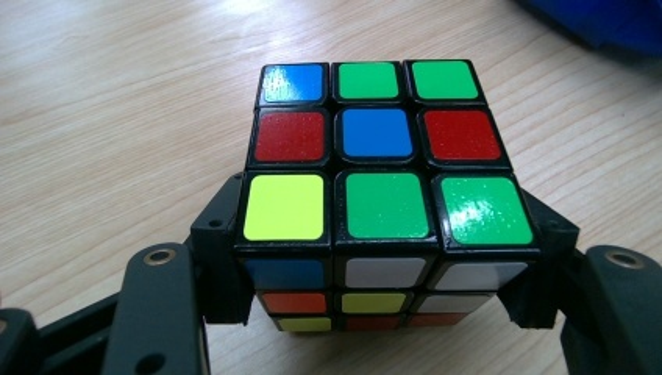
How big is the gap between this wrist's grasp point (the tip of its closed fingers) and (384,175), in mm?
48

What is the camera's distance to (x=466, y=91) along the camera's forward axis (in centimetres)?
7.6

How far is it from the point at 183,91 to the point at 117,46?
0.070 meters

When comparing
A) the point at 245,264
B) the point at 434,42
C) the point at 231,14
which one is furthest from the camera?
the point at 231,14

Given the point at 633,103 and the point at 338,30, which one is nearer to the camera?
the point at 633,103

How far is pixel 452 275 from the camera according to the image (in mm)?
63

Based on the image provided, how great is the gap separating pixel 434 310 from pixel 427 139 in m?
0.041

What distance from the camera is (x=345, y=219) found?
0.060 metres

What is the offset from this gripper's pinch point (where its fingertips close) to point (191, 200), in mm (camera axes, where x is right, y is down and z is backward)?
(-68, -1, -29)

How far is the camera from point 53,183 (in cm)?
15.3

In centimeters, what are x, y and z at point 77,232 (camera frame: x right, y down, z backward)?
(-10.4, 1.9, -13.8)

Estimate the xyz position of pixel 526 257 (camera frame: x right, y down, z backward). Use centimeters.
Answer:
(3.3, 1.2, -5.7)

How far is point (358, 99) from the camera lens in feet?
0.250

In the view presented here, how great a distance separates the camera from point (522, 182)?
0.429 ft

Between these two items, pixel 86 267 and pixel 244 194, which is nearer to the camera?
pixel 244 194

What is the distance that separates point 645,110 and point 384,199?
153mm

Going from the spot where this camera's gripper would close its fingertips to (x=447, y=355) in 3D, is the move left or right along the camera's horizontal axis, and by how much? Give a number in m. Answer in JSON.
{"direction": "right", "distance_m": 0.025}

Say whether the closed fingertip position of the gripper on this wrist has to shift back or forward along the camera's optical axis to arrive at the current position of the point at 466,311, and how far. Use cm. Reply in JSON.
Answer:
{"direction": "back", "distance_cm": 3.0}

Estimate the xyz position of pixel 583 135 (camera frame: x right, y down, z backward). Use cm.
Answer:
(10.6, -2.1, -14.0)

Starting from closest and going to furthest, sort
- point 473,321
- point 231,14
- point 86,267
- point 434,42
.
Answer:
1. point 473,321
2. point 86,267
3. point 434,42
4. point 231,14

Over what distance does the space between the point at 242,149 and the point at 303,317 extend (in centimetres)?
9.0

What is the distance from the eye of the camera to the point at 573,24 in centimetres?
16.2

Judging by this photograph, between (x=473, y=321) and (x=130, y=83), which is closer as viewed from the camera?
(x=473, y=321)

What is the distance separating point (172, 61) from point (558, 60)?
0.671 feet

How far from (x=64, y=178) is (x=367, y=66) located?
15.1cm

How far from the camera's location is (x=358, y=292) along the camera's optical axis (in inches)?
2.81

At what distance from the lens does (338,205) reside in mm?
62
